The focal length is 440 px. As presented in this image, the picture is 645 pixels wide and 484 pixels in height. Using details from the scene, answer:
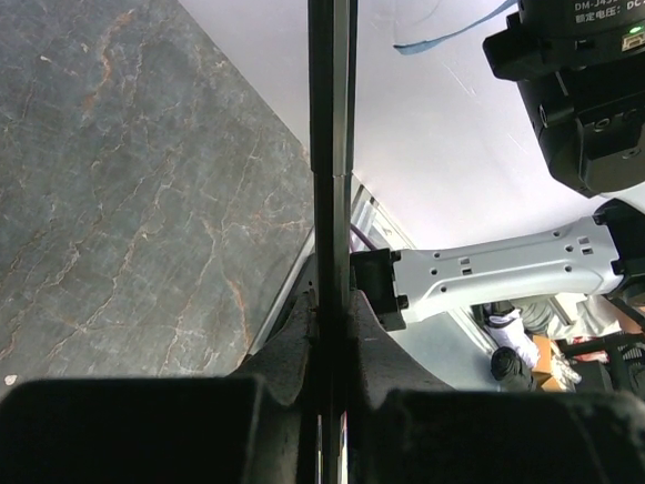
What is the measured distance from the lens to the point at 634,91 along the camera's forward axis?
156mm

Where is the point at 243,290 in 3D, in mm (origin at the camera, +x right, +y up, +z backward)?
(-85, -53, -477)

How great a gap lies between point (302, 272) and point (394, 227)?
0.890 ft

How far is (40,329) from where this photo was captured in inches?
12.87

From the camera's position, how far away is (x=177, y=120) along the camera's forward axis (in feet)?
1.637

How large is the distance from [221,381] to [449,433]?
0.018m

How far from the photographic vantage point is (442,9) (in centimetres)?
52.9

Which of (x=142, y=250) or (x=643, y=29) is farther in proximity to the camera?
(x=142, y=250)

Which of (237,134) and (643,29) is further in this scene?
(237,134)

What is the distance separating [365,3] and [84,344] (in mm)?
497

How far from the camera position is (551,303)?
1.308 meters

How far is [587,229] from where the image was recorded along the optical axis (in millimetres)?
370

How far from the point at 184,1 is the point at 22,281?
1.429 ft

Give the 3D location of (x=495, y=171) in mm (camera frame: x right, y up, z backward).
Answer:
(267, 109, -659)

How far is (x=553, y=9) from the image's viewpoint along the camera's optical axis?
142mm

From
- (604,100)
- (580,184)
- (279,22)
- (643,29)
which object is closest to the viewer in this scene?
(643,29)

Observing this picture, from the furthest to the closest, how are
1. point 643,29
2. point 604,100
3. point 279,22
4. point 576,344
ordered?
1. point 576,344
2. point 279,22
3. point 604,100
4. point 643,29

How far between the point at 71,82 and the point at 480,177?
549 millimetres

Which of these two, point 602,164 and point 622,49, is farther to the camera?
point 602,164

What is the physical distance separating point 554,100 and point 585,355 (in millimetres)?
3846

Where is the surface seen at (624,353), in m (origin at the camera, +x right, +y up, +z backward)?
(2.503, -0.926, -3.460)

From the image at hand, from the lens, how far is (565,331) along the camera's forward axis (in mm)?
1396

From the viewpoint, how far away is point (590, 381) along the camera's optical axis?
288.2cm
